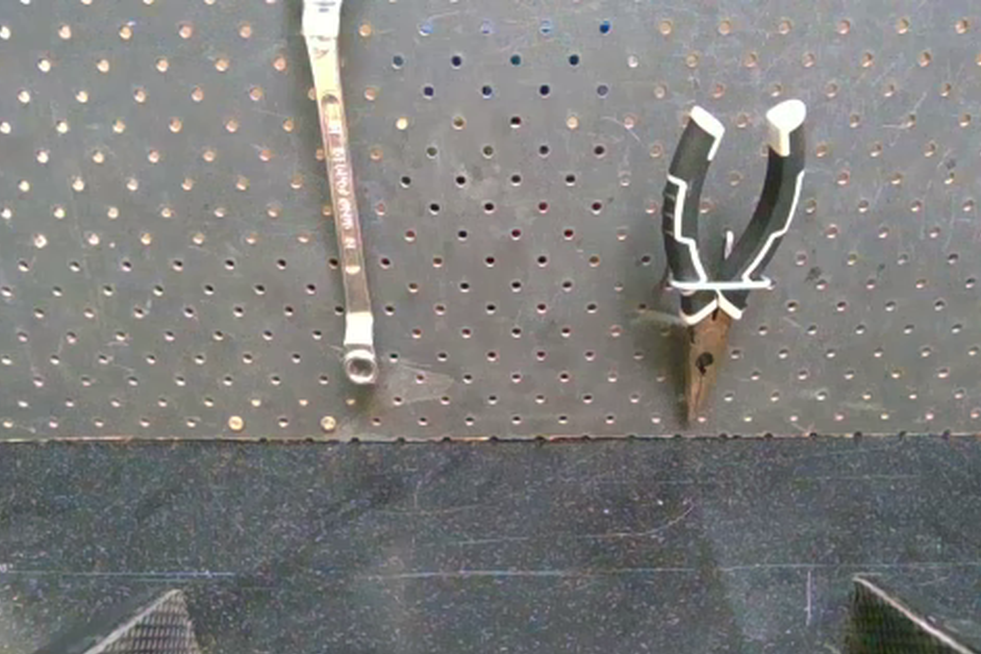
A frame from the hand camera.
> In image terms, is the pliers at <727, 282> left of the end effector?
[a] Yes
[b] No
b
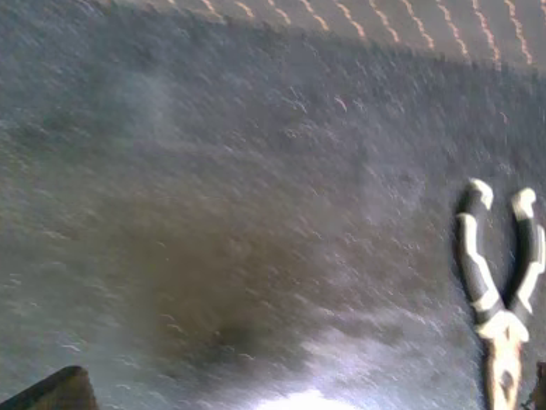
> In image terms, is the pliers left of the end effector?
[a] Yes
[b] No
b
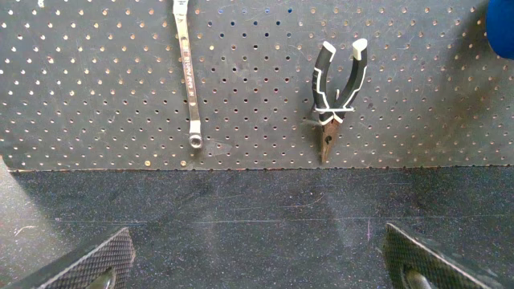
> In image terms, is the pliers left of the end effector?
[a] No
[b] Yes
a
